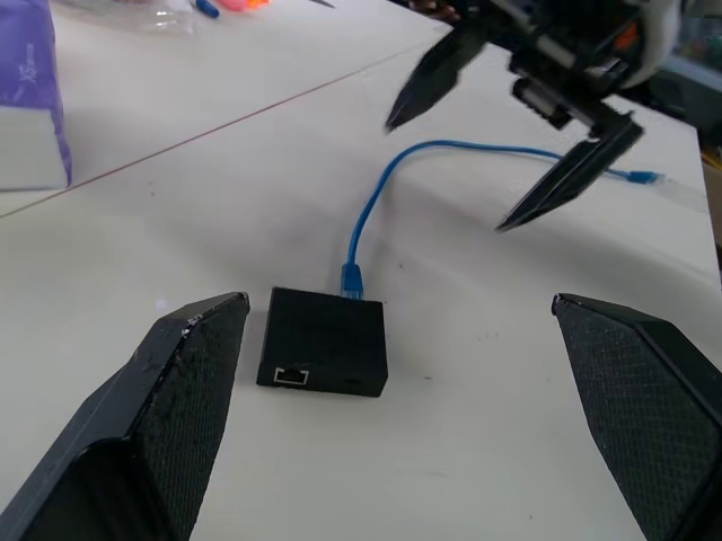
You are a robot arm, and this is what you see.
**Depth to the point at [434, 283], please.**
about 10.1 inches

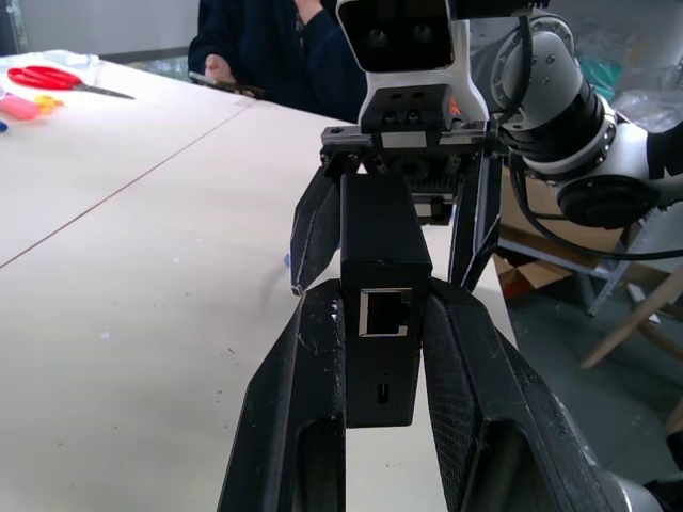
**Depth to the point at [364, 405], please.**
about 4.1 inches

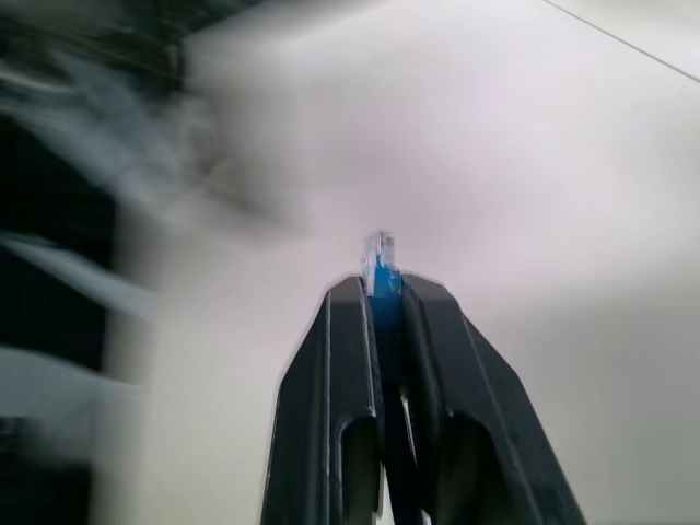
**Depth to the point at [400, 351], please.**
about 3.2 inches

